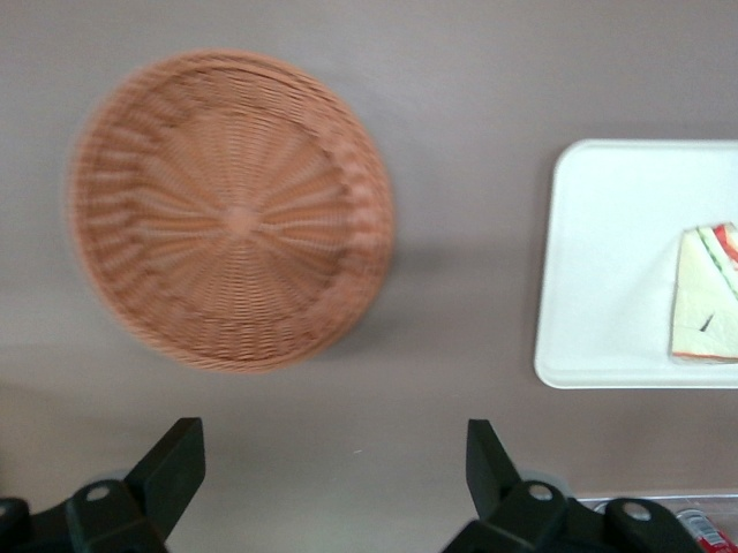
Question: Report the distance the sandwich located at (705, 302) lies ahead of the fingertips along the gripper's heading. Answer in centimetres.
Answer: 28.3

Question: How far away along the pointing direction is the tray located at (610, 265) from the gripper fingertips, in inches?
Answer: 12.5

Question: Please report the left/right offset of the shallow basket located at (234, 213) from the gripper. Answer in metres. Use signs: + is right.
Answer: -0.124

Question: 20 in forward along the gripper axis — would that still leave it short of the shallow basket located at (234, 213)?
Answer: No

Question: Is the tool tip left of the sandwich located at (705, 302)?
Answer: Yes

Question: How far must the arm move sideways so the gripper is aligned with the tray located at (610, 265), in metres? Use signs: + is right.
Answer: 0.268

